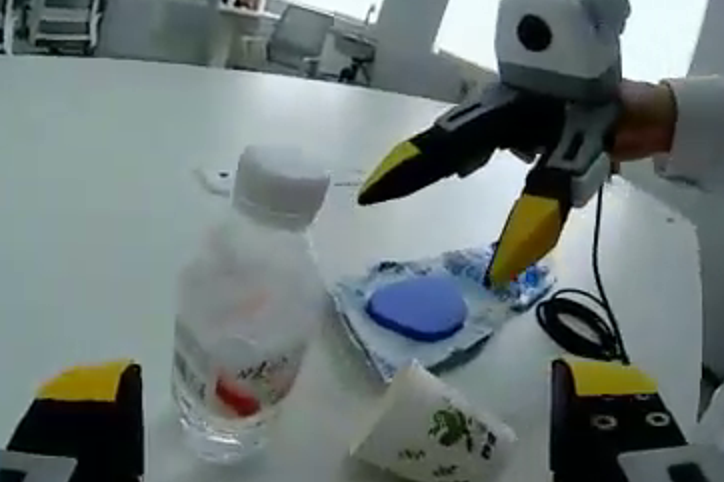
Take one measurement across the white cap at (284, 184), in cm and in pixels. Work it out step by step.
Actual size ~ 3.1 cm
Opposite edges: (236, 168), (323, 197)
Size in the image = sqrt((323 - 236)**2 + (197 - 168)**2) = 92 px
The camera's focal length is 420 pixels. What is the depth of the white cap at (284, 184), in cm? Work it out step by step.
Distance from the camera = focal length * actual size / size in the image = 420 * 3.1 / 92 = 14.2 cm
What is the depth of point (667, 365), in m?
0.393
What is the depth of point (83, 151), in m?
0.445
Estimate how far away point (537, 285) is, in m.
0.483
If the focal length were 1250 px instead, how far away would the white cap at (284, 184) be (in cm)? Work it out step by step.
Distance from the camera = focal length * actual size / size in the image = 1250 * 3.1 / 92 = 42.1 cm
